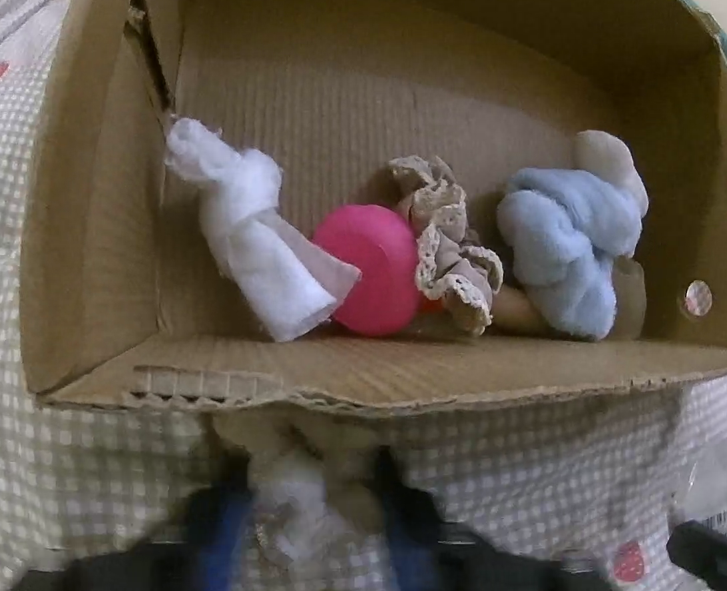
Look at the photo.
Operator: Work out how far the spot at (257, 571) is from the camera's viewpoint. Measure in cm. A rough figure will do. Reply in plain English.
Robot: Relative to the camera, the spot at (257, 571) sits at a depth of 10 cm.
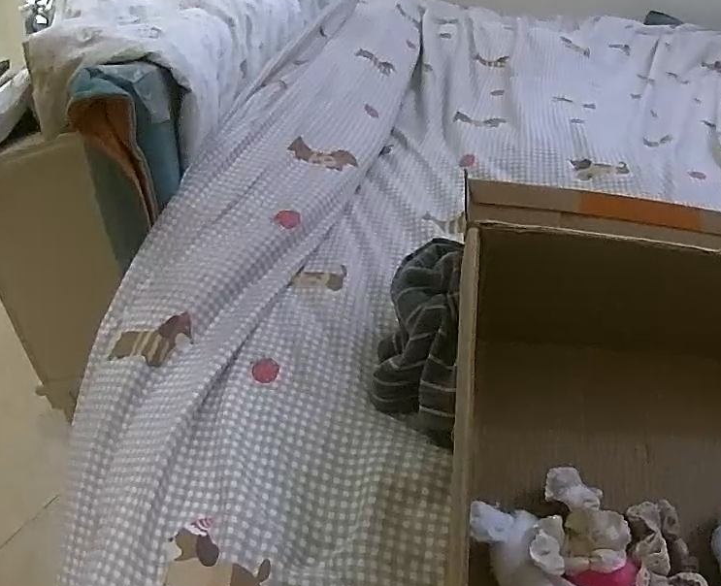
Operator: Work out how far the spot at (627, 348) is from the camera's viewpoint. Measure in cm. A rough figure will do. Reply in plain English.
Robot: Relative to the camera, the spot at (627, 348) sits at a depth of 34 cm.
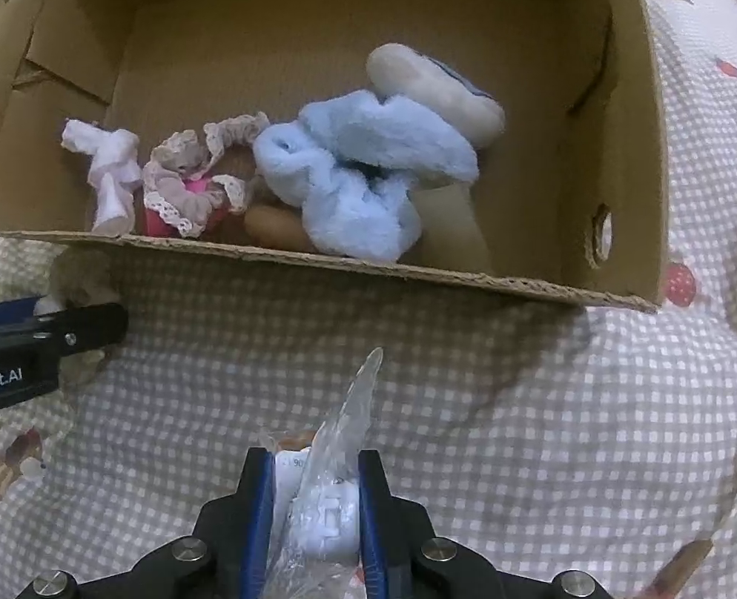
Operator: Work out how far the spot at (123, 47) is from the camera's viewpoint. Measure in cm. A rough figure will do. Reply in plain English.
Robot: Relative to the camera, the spot at (123, 47) sits at a depth of 24 cm.
